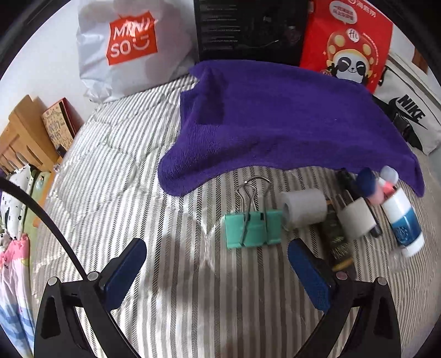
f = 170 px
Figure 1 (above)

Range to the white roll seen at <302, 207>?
The photo places the white roll seen at <302, 207> at a depth of 10.7 centimeters.
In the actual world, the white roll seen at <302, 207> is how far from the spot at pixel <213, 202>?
Measured in 3D, the distance from the white roll seen at <302, 207> to the spot at pixel <213, 202> is 7.1 centimeters.
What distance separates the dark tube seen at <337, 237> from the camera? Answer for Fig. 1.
The camera is separated from the dark tube seen at <337, 237> by 10.8 centimeters.
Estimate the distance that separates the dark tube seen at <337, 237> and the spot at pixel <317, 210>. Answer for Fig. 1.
The dark tube seen at <337, 237> and the spot at pixel <317, 210> sit about 3.3 centimeters from each other.
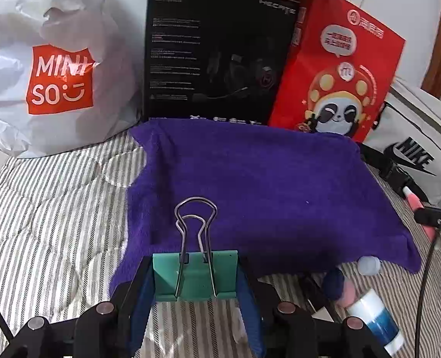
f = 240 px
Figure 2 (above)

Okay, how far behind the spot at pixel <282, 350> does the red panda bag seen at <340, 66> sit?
Measured from the camera, the red panda bag seen at <340, 66> sits behind the spot at pixel <282, 350> by 26.3 centimeters.
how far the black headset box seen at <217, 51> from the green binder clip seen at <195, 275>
The black headset box seen at <217, 51> and the green binder clip seen at <195, 275> are 29.5 centimeters apart.
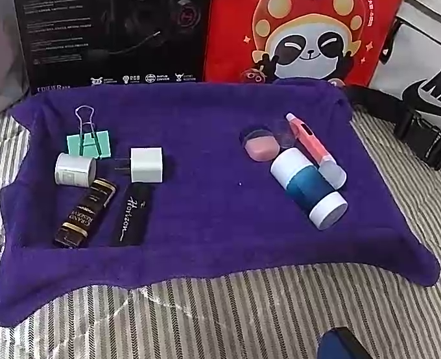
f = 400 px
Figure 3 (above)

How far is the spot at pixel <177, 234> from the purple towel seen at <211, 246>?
The distance of the spot at pixel <177, 234> from the purple towel seen at <211, 246> is about 5.1 centimeters.
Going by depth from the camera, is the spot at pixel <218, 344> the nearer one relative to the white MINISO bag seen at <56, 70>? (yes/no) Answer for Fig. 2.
Yes
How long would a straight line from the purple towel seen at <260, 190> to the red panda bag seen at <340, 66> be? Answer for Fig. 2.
A string stretched from the purple towel seen at <260, 190> to the red panda bag seen at <340, 66> would measure 25.3 centimeters.
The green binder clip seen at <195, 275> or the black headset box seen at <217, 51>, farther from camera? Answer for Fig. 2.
Between the green binder clip seen at <195, 275> and the black headset box seen at <217, 51>, the more distant from the lens is the black headset box.
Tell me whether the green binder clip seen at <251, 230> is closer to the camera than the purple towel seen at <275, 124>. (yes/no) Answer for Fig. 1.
Yes
